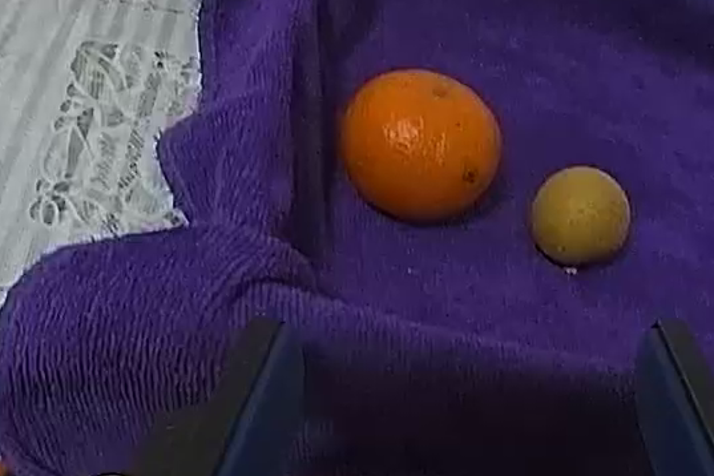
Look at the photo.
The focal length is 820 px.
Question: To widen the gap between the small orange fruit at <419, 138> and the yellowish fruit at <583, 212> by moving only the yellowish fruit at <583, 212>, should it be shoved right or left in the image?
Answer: right

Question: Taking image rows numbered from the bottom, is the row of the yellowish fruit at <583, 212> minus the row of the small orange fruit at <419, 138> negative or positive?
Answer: negative

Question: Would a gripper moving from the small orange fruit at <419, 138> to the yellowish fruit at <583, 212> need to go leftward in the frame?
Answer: no

